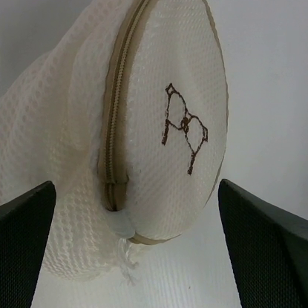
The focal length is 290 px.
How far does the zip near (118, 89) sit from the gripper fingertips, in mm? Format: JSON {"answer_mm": 55}
